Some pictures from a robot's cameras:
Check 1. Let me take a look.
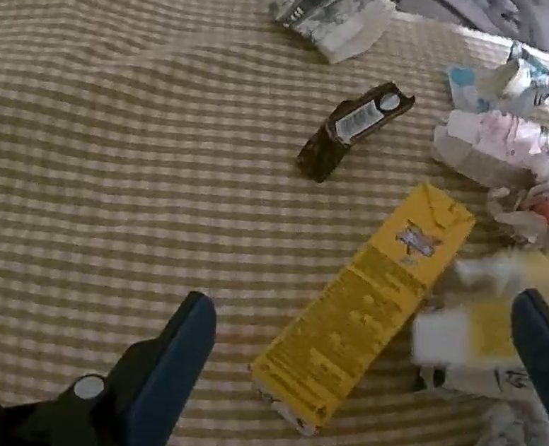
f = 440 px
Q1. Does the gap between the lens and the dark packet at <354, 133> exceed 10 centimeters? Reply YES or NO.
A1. YES

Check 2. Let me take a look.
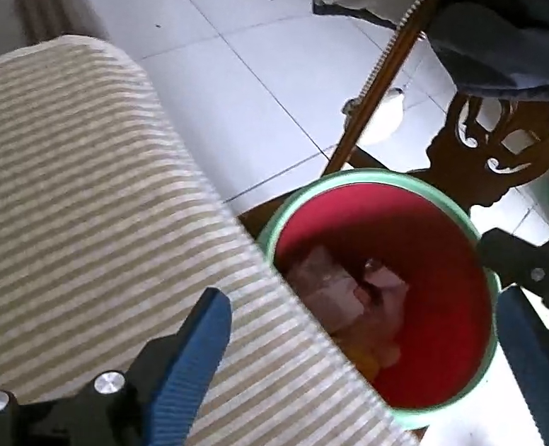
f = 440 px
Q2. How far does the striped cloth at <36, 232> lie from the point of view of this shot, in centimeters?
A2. 24.1 centimeters

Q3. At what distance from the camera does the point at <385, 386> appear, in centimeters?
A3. 46.4 centimeters

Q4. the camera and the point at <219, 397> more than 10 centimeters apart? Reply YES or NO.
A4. YES

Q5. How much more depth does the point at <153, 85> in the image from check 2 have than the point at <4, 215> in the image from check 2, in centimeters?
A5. 103.7 centimeters

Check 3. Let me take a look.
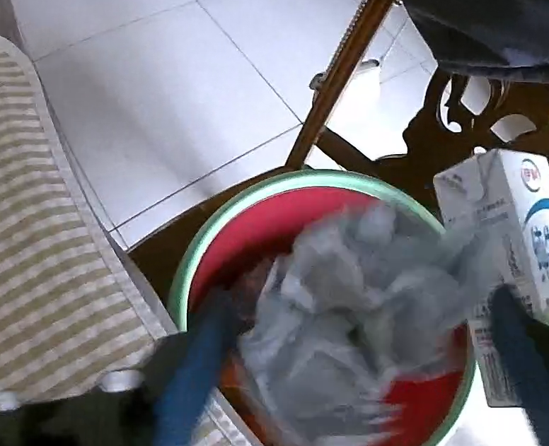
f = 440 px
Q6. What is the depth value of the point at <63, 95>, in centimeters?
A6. 106.6 centimeters

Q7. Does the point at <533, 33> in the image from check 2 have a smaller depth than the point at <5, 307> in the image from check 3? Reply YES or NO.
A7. NO

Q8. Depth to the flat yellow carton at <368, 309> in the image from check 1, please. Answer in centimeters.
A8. 18.1 centimeters

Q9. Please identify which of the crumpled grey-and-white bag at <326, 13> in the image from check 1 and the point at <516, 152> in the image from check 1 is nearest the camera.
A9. the point at <516, 152> in the image from check 1

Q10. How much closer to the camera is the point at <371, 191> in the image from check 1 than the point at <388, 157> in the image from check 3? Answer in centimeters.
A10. 28.4 centimeters

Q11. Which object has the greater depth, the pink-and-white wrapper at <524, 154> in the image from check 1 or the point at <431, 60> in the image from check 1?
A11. the point at <431, 60> in the image from check 1

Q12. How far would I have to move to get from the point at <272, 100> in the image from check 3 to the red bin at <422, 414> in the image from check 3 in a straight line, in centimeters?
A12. 104.7 centimeters

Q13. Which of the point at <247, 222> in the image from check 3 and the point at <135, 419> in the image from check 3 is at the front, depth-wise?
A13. the point at <135, 419> in the image from check 3

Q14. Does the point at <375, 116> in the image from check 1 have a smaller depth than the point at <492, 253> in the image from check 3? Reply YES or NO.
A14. NO

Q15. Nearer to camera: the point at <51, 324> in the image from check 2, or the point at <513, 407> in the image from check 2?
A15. the point at <51, 324> in the image from check 2

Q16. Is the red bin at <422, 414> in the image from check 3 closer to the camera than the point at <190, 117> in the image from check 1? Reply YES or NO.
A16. NO

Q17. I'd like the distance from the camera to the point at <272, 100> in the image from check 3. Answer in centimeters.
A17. 122.5 centimeters

